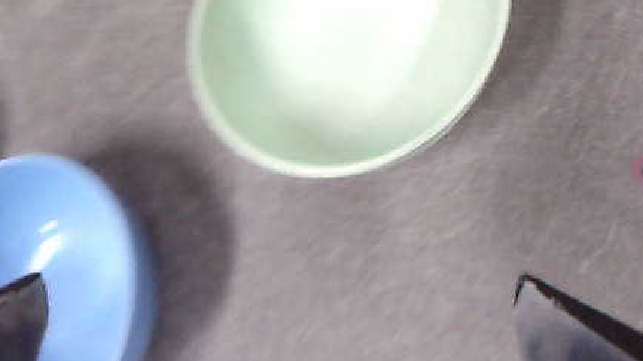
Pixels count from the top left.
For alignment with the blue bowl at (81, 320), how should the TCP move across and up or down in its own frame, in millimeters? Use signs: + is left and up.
104, -130

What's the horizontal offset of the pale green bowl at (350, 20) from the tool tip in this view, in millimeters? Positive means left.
-34

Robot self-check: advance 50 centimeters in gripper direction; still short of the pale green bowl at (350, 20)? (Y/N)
N

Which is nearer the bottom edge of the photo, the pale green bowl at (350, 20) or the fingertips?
the fingertips

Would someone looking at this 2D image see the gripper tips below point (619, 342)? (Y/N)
N

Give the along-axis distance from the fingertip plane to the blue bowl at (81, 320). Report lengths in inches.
7.0

